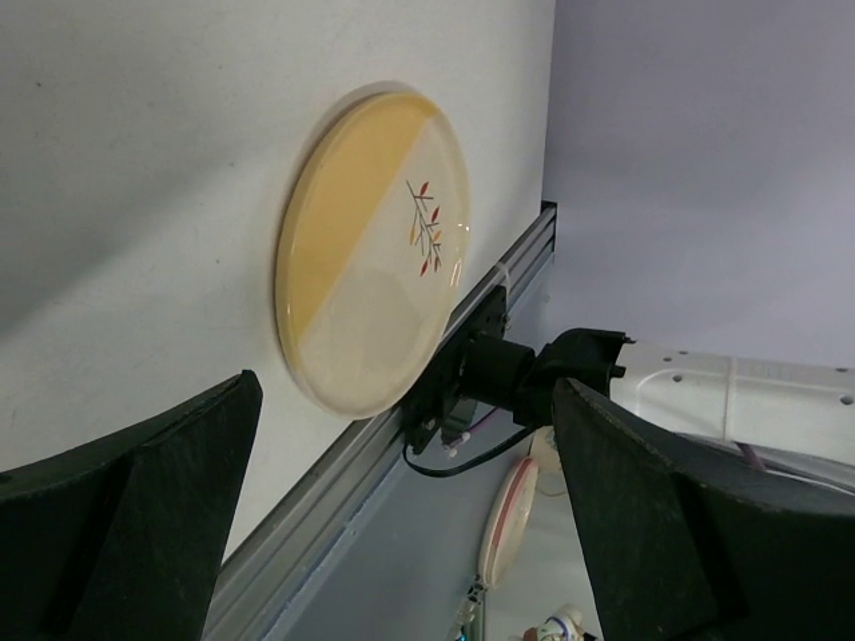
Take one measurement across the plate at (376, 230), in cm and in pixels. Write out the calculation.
Actual span ~ 19.9 cm
Edge pixels: (341, 415), (400, 92)
Apparent span = sqrt((400 - 341)**2 + (415 - 92)**2) = 328 px
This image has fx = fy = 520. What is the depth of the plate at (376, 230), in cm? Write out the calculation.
Depth = focal length * actual span / apparent span = 520 * 19.9 / 328 = 31.5 cm
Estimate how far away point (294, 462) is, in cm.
31.8
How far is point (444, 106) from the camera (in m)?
0.369
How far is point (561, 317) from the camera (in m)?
0.774
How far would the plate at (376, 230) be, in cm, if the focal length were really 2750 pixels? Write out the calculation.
Depth = focal length * actual span / apparent span = 2750 * 19.9 / 328 = 166.8 cm
